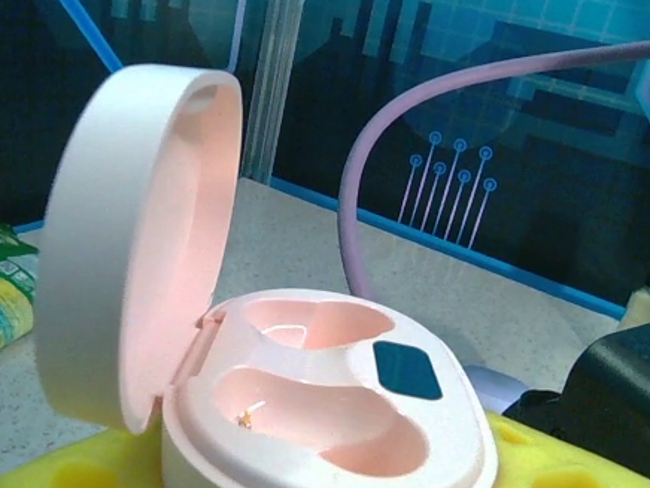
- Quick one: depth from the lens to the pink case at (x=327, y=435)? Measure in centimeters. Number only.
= 7.1
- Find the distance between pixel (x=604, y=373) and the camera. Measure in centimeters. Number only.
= 13.2
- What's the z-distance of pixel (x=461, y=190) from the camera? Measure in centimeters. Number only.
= 81.0
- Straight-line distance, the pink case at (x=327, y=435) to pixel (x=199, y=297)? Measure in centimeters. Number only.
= 3.5
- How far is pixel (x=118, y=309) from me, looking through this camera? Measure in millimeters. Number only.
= 54
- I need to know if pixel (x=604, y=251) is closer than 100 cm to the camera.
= yes
